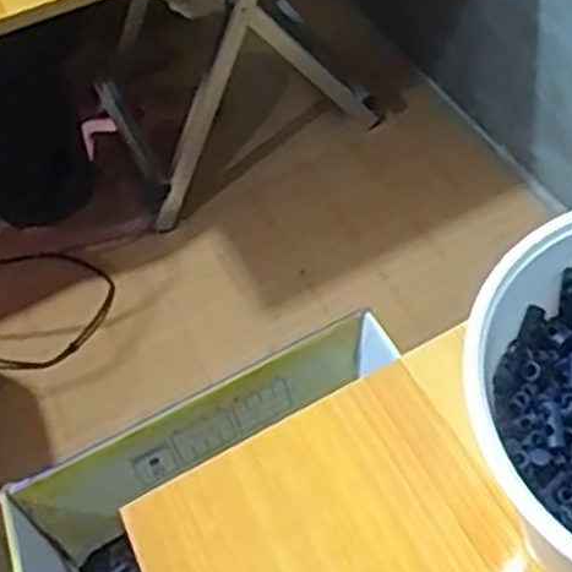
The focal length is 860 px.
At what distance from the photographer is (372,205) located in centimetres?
120.5

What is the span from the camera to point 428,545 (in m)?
0.417

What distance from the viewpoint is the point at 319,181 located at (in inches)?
49.44

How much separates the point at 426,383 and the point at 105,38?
989 mm

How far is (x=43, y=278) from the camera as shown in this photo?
48.44 inches

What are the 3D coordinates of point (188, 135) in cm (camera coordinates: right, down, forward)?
(-12.6, -19.7, 112.1)

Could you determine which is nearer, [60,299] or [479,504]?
[479,504]

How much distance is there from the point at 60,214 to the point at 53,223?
0.014 metres

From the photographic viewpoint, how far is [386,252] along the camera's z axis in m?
1.137

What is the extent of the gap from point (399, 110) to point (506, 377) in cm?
100.1

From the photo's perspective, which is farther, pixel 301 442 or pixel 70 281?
pixel 70 281

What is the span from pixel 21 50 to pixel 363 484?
1.001 meters

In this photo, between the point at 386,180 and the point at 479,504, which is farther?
the point at 386,180

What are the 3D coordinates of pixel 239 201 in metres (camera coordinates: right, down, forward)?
(-0.066, -0.124, 1.252)

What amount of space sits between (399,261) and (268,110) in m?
0.353

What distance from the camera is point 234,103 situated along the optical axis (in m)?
1.320

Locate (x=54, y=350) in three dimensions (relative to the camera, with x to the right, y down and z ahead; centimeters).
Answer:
(-29.1, 7.7, 115.4)

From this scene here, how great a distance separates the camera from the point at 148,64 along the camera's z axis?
56.19 inches

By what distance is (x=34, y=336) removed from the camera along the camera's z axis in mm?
1154

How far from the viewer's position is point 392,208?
1.190 meters

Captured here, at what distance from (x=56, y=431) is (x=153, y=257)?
0.837 ft
